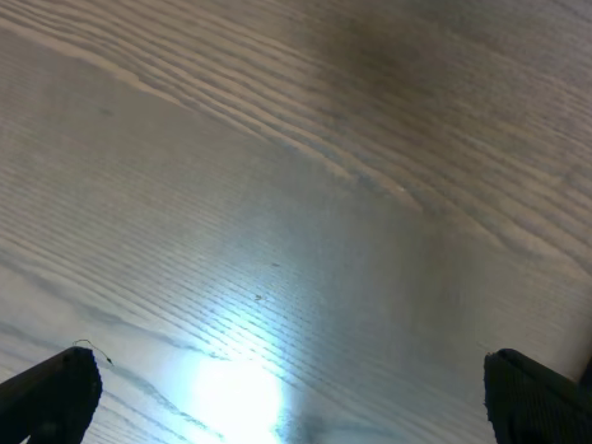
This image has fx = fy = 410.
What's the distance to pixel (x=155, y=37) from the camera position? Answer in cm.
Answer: 34.6cm or so.
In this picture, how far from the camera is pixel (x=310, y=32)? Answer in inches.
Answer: It's about 13.5in away.
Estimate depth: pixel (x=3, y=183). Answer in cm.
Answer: It's 35.3cm away.
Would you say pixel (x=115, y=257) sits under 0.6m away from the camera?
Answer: yes
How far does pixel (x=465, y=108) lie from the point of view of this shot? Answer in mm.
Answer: Its depth is about 341mm.
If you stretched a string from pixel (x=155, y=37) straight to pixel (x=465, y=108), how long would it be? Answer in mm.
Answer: roughly 264mm
